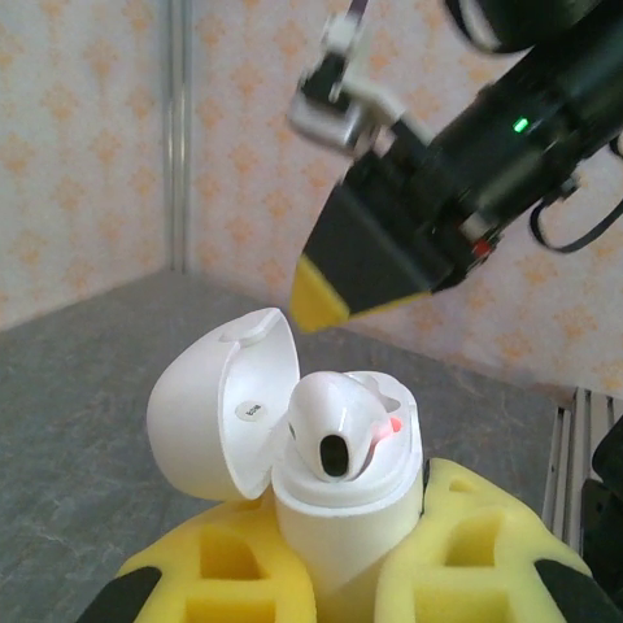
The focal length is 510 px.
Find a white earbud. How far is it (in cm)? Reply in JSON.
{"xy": [336, 415], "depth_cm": 6.5}
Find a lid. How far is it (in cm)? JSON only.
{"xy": [217, 403], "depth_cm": 6.4}
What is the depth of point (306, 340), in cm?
76.8
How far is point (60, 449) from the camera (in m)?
0.503
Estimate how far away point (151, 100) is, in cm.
82.2
